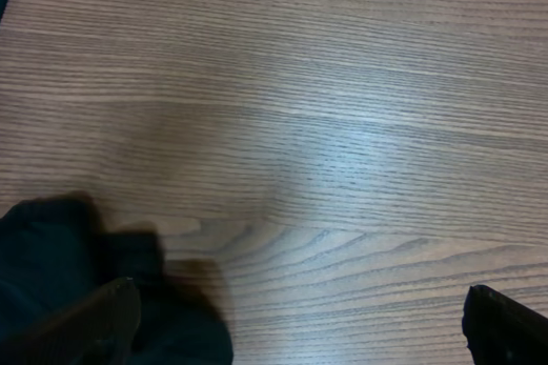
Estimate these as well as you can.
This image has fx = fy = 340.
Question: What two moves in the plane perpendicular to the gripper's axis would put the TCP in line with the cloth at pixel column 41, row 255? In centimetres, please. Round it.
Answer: Move the gripper 17 cm left and 7 cm down.

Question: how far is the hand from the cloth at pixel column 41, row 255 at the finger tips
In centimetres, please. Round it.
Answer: 22 cm away.

